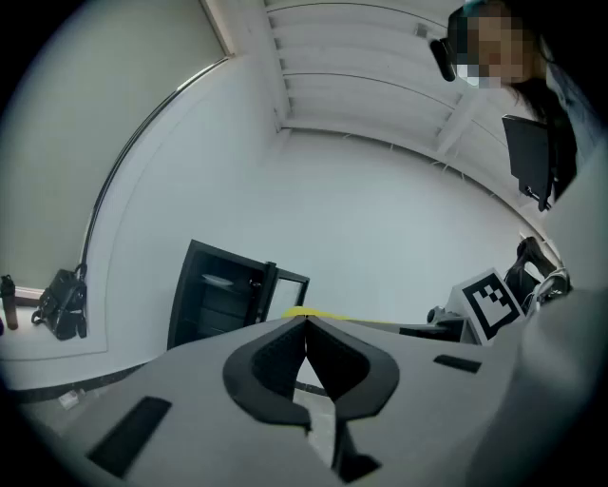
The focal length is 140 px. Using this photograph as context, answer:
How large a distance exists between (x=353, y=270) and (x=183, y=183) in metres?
1.391

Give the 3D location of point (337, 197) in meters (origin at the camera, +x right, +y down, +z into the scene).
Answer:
(0.315, -0.436, 1.305)

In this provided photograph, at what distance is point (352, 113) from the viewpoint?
133.2 cm

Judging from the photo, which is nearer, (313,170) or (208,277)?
(208,277)

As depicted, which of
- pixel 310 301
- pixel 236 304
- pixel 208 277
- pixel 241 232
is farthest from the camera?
pixel 241 232

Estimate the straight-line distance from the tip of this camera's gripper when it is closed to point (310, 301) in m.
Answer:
1.068

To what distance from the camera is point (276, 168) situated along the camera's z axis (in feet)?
4.781

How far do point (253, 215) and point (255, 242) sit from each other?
269mm

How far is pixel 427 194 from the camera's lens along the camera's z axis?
1243 mm

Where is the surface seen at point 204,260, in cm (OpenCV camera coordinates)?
(-50.6, 8.5, 64.1)

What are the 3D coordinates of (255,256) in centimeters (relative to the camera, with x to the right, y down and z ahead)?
(-43.5, 11.4, 122.3)

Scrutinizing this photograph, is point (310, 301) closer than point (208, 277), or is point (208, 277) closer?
point (208, 277)

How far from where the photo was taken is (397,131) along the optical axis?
1313 millimetres

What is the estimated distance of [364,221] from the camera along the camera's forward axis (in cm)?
123.0

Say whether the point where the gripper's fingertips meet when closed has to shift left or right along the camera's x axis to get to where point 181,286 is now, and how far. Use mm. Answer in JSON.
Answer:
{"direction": "left", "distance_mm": 522}

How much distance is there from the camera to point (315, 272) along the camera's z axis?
1.146 meters

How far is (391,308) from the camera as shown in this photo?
3.363 feet

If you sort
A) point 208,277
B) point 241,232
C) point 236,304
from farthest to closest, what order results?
1. point 241,232
2. point 236,304
3. point 208,277

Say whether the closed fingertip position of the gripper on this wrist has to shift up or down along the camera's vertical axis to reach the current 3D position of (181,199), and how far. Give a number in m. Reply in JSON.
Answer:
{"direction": "up", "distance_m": 0.339}

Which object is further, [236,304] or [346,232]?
[346,232]

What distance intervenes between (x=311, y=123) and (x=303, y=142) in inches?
10.51

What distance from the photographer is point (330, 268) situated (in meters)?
1.147

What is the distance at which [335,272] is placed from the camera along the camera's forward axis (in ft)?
3.736

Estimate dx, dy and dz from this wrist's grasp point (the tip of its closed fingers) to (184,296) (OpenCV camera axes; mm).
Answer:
(-531, 178, 390)

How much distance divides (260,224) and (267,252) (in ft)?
0.895

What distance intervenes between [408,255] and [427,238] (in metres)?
0.289

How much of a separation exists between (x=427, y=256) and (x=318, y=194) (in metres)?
1.185
